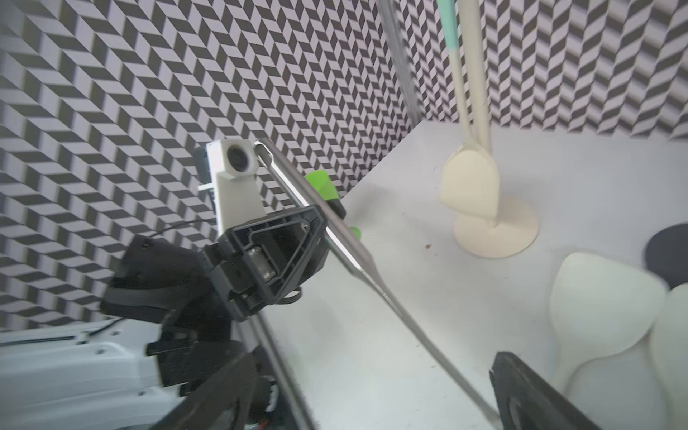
Along the viewing direction, how far away is point (189, 135)? Report lengths in mm. Tell me briefly. Answer: The distance between the lens and point (189, 135) is 505mm.
Along the viewing direction, how far away is point (257, 344)? Report lengths in mm. Tell me briefly. Answer: The distance between the lens and point (257, 344) is 487mm.
Along the viewing direction, how far away is point (334, 59)? Report lengths in mm. Tell me briefly. Answer: The distance between the lens and point (334, 59) is 625mm.
Along the viewing direction, how far away is point (419, 31)? Report lengths in mm. Tell me briefly. Answer: The distance between the lens and point (419, 31) is 599mm.
